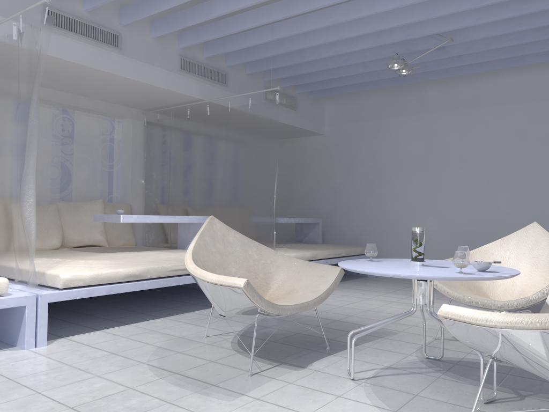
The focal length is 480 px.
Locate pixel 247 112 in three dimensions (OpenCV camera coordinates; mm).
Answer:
(-262, -922, 4688)

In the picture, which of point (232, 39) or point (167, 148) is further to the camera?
point (167, 148)

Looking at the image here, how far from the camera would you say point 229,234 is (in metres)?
2.97

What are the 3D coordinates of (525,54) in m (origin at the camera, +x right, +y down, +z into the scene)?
(2.55, -1.54, 4.83)

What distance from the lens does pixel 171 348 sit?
8.87 feet

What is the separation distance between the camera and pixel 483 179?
5.77m

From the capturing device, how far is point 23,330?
2.63 meters

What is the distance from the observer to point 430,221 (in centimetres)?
614

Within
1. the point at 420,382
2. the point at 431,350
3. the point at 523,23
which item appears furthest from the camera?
the point at 523,23

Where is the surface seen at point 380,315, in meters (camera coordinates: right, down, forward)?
(0.84, 0.86, 3.74)

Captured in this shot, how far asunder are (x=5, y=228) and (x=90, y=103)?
2.53m

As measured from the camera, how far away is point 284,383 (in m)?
2.16

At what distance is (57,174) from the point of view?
199 inches

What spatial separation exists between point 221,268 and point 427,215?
162 inches

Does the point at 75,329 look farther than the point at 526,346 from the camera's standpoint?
Yes

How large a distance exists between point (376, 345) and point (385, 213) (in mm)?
3849

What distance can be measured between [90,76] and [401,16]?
2.83 meters

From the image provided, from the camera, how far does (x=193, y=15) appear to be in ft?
13.8

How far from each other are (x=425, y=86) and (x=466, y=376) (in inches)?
186

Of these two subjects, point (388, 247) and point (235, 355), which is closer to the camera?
point (235, 355)

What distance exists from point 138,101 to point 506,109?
428 centimetres

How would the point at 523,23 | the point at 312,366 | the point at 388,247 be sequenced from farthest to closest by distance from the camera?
the point at 388,247
the point at 523,23
the point at 312,366

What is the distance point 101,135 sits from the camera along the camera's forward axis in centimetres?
547
